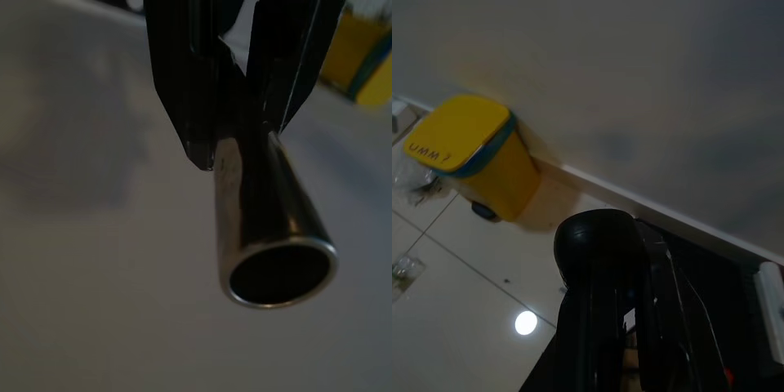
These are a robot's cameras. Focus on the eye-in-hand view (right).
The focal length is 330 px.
> Identify the one closer to the camera: the surface at column 511, row 279 or the surface at column 668, row 210.
[1] the surface at column 511, row 279 [2] the surface at column 668, row 210
2
> What's the depth of the yellow bin seen at column 473, row 160 in this frame?
[1] 38.6cm [2] 71.9cm [3] 20.7cm [4] 134.1cm
2
> Estimate how far from the lens the surface at column 514, row 313 is.
[1] 34.5cm [2] 80.4cm [3] 122.7cm [4] 52.7cm
2
